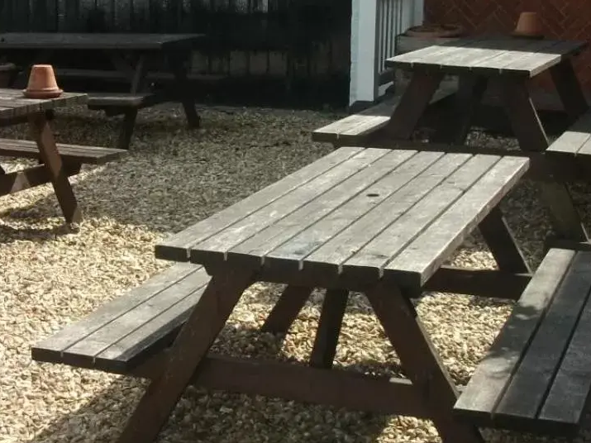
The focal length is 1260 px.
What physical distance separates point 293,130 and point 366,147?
3.90 metres

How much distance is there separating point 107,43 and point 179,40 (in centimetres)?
57

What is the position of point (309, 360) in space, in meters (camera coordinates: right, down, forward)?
(0.05, 0.52, 4.84)

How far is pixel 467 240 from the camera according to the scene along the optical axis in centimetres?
696

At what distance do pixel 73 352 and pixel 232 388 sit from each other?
491 mm

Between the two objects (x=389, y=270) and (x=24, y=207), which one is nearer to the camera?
(x=389, y=270)

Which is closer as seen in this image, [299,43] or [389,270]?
[389,270]

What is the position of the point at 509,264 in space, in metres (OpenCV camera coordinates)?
(0.86, 0.17, 5.28)

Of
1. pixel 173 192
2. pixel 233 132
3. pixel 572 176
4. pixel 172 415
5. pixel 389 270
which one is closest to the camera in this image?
pixel 389 270

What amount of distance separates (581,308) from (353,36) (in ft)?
20.5

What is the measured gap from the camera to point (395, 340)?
365cm

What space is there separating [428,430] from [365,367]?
2.04 feet

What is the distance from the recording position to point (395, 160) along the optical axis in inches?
200

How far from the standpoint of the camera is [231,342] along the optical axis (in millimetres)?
5050

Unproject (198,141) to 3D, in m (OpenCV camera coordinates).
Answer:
(-0.73, -0.60, 9.55)

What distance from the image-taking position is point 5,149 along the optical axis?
7193 mm

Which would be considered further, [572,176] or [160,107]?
[160,107]

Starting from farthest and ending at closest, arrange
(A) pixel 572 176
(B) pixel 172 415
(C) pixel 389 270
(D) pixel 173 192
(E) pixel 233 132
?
(E) pixel 233 132, (D) pixel 173 192, (A) pixel 572 176, (B) pixel 172 415, (C) pixel 389 270

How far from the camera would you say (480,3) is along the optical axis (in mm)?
10640

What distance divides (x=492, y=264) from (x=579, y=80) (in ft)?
14.4

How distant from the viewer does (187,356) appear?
379 cm

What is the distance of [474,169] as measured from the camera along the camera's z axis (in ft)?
16.0

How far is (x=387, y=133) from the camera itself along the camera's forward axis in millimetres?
6844
